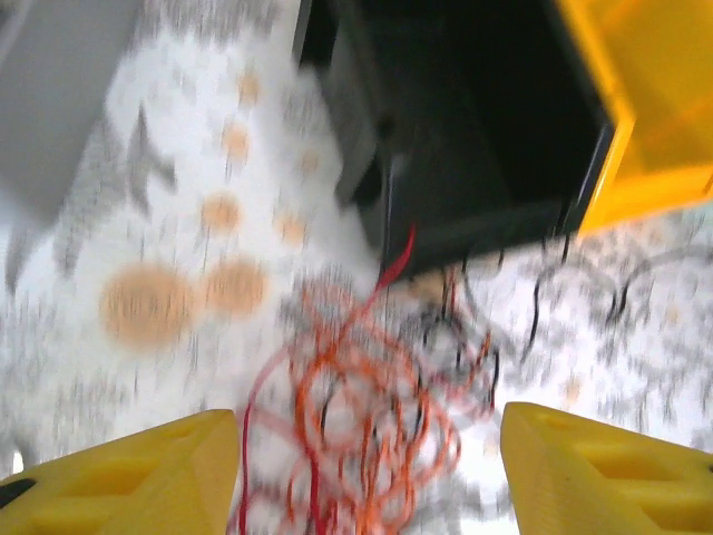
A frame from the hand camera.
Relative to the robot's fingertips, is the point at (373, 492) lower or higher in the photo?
lower

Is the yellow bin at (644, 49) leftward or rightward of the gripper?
right

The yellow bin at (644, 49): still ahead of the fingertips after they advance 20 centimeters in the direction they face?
yes

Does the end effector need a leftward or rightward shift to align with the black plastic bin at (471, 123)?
right

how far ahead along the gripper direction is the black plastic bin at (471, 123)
about 9 inches

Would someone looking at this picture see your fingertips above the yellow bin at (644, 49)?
no

